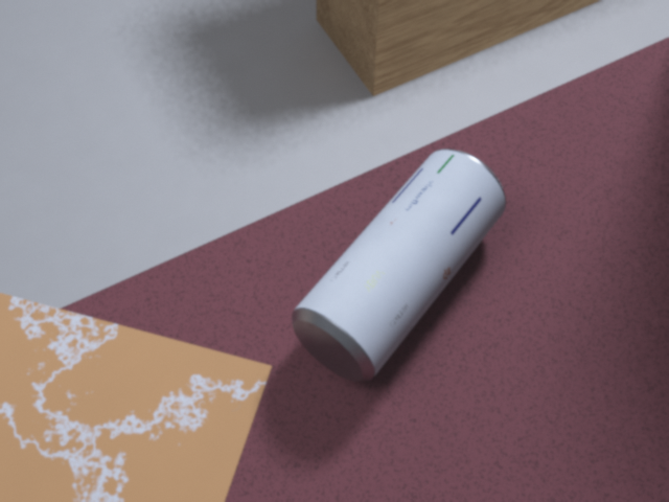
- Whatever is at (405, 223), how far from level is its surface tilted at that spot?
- 11 deg.
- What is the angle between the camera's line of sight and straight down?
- 31 deg.
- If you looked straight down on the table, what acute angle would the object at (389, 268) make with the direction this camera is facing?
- 37 deg.
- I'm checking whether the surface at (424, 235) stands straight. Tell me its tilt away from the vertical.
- 73 deg.
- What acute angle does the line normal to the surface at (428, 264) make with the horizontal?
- 50 deg.
